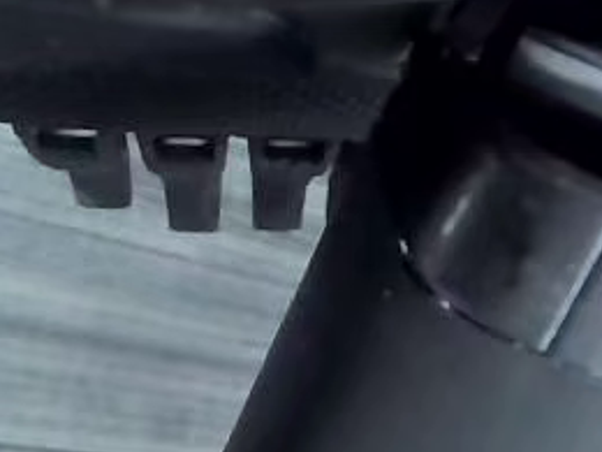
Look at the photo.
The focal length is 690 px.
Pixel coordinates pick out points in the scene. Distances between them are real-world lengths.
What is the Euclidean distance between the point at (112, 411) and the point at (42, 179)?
20.2 cm

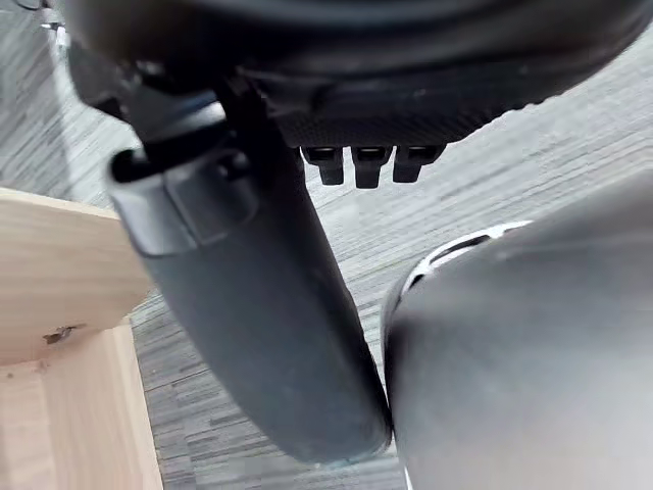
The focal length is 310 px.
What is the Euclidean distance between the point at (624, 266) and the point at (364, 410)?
6.4 cm

